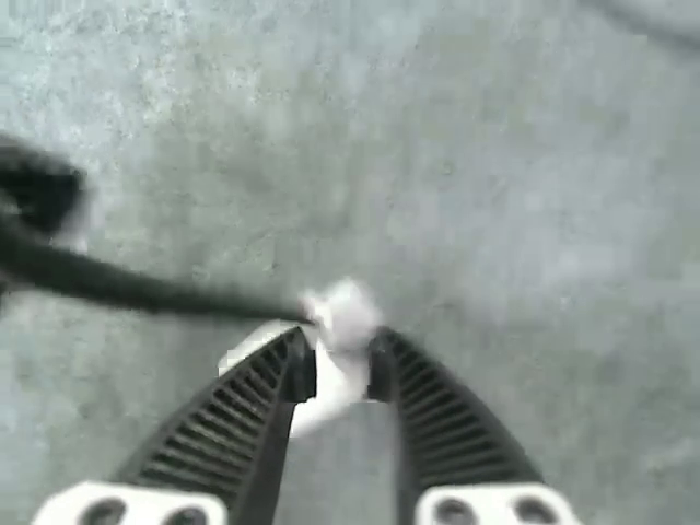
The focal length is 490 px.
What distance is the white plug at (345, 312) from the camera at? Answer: ~6.2 inches.
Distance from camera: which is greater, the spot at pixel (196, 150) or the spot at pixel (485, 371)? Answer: The spot at pixel (196, 150).
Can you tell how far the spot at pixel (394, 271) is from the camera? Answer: ~6.2 inches.
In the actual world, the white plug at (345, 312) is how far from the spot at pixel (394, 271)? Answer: ~0.8 inches.
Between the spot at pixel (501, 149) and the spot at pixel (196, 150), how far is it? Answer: ~4.1 inches.
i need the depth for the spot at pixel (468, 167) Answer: ~6.4 inches.
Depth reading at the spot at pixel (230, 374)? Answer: ~4.1 inches.
